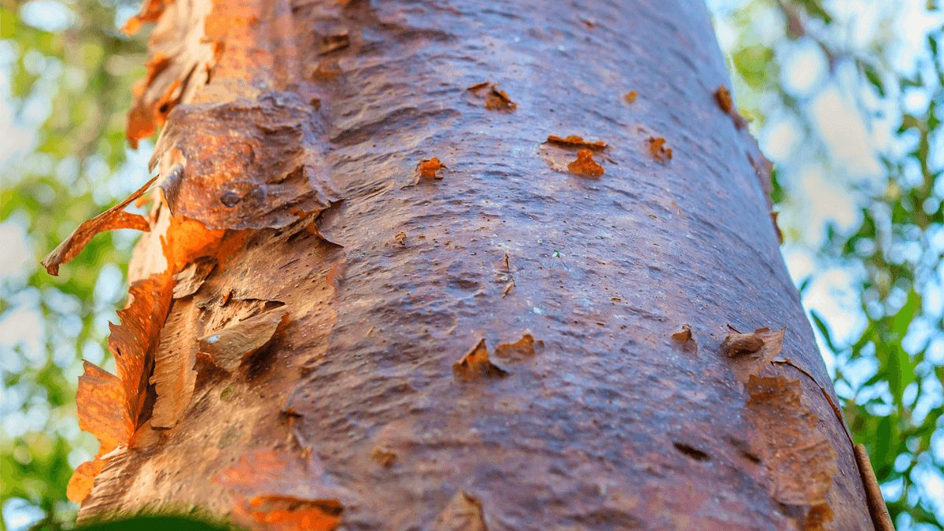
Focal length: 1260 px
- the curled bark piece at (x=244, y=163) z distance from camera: 66 cm
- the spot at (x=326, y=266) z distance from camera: 59 cm
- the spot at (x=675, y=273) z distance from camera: 60 cm
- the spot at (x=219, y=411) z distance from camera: 55 cm
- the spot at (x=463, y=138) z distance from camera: 65 cm
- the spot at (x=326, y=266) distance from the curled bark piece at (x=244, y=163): 10 cm
